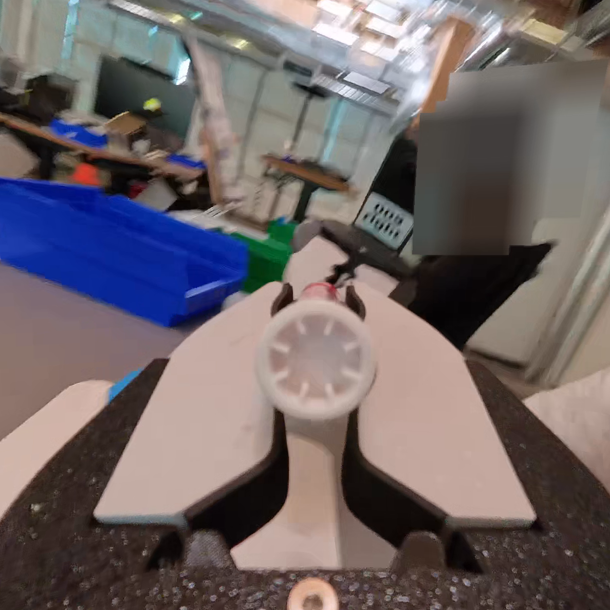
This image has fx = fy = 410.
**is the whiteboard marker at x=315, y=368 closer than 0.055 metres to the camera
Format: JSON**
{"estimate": false}

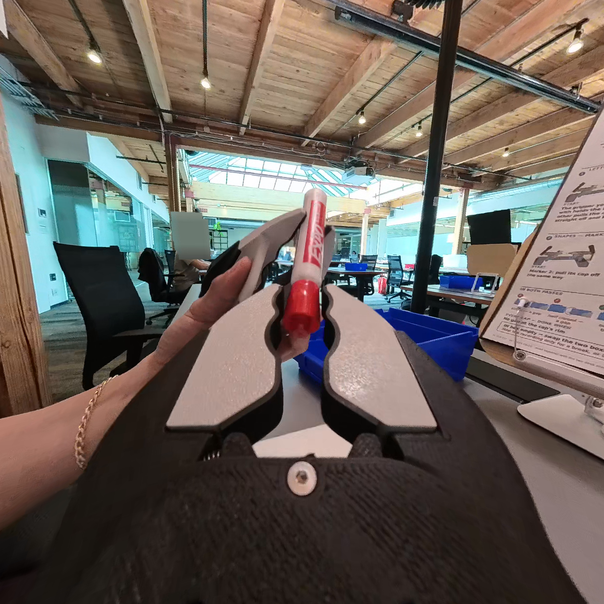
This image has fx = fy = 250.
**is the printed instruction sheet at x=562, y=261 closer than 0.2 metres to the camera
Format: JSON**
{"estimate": false}

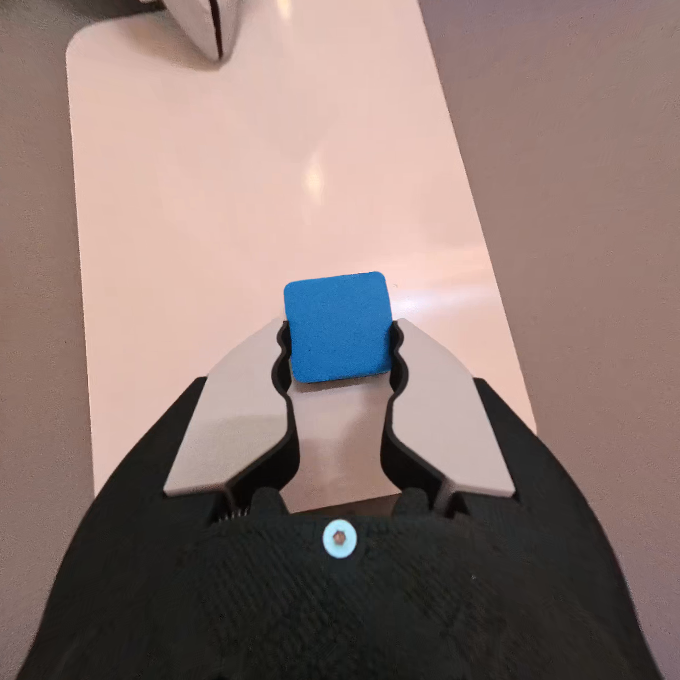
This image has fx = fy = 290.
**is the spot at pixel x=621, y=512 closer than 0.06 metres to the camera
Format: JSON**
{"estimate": false}

